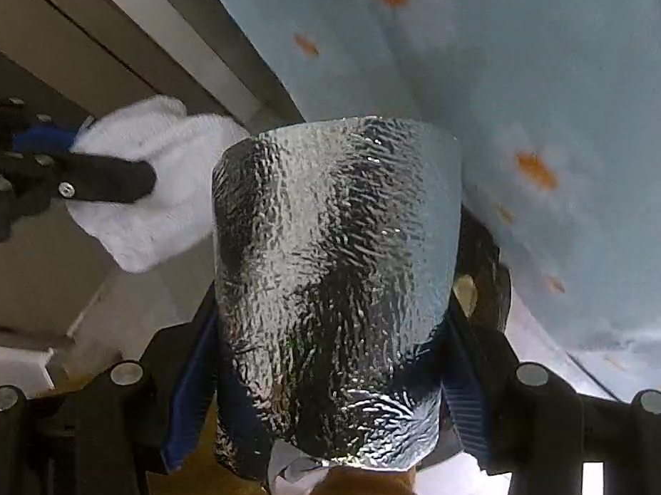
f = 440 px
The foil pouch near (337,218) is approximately 5.1 centimeters in width.
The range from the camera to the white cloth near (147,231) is 15.7 centimeters.
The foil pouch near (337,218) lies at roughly 8.9 centimeters from the camera.
